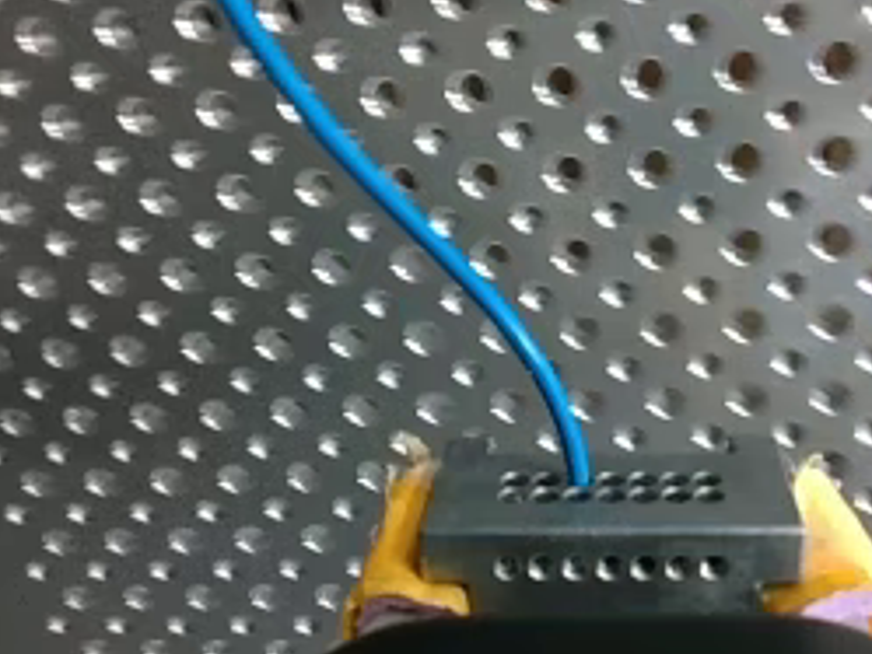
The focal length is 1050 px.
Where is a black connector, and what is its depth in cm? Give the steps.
Position in the image: (611, 526)
Opposite edges: (421, 526), (800, 526)
Apparent size = 800 - 421 = 379 px
Physical size ~ 4.0 cm
Depth = focal length * physical size / apparent size = 1050 * 4.0 / 379 = 11.1 cm
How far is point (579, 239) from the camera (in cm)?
25.0
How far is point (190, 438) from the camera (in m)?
0.291
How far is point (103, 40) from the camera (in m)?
0.244
